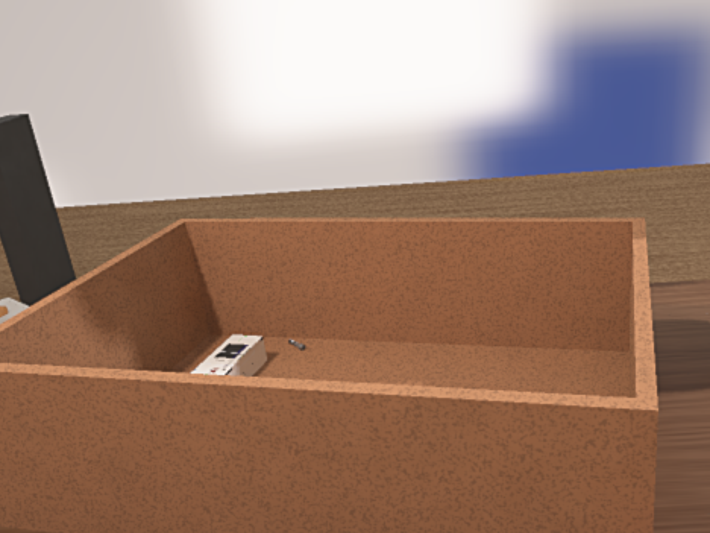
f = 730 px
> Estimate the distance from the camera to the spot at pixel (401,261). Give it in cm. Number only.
91.6
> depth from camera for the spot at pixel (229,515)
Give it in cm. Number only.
62.5
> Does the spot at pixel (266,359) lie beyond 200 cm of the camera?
No
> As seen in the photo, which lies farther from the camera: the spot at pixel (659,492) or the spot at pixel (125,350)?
spot at pixel (125,350)
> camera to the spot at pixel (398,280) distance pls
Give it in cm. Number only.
92.8
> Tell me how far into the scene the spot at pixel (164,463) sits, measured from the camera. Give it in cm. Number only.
62.6
